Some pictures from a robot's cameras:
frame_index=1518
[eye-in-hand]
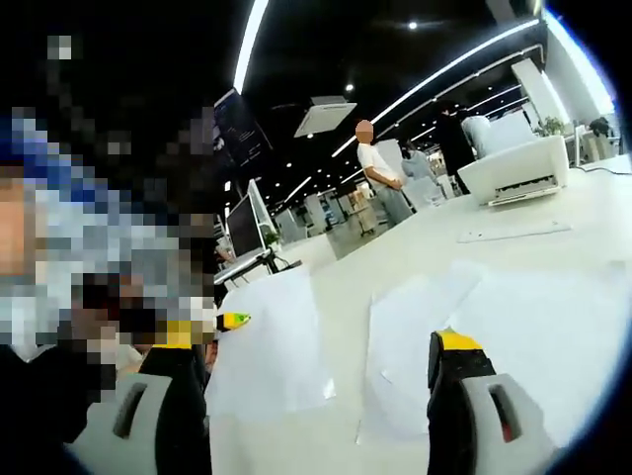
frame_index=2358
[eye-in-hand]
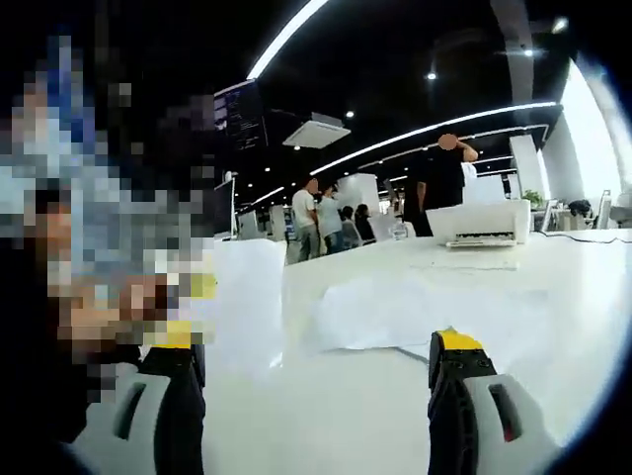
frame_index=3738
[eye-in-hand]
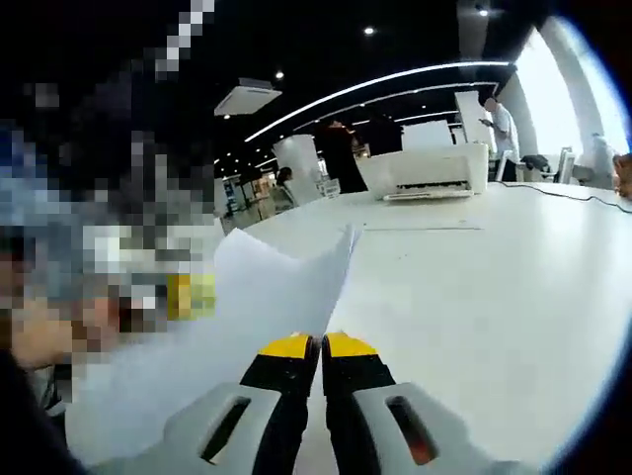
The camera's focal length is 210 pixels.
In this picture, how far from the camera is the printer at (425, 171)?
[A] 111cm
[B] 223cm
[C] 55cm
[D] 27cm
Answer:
[C]
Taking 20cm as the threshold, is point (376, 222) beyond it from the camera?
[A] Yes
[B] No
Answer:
[A]
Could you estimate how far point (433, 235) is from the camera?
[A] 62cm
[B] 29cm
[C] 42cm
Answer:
[B]
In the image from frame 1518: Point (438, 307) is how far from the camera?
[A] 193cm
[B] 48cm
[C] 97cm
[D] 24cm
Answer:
[D]
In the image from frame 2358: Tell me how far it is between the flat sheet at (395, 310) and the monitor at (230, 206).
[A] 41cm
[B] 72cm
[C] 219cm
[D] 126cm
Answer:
[B]
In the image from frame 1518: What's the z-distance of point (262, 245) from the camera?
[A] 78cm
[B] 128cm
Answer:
[A]
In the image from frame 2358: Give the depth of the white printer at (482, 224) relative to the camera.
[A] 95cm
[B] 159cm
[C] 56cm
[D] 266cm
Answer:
[C]
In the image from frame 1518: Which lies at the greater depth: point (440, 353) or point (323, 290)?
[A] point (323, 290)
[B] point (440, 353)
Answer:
[A]
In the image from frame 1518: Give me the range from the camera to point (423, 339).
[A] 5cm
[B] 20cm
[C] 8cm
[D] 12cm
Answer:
[B]
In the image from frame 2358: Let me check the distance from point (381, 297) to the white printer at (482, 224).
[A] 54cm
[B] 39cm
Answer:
[A]
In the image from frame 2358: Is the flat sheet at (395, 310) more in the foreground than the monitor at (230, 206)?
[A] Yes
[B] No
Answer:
[A]
